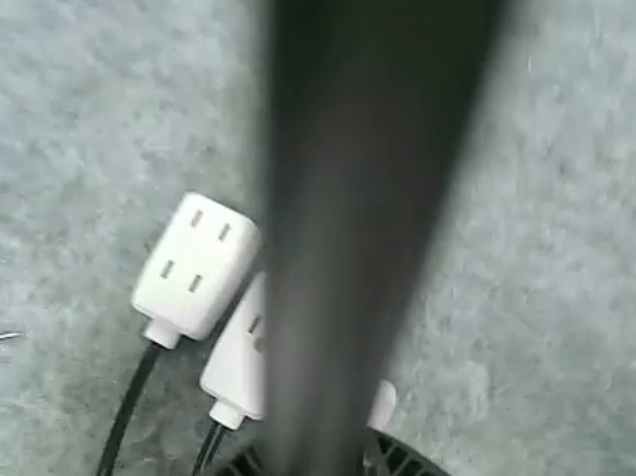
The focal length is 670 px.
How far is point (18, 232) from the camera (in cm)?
27.4
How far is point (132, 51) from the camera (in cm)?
27.5
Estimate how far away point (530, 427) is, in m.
0.251
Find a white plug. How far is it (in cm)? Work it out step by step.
Position in the image: (196, 265)
Opposite edges: (154, 340), (229, 208)
Size in pixels = sqrt((229 - 154)^2 + (340 - 208)^2) = 152 px
True size: about 5.7 cm
Depth = focal length * true size / size in pixels = 670 * 5.7 / 152 = 25.1 cm
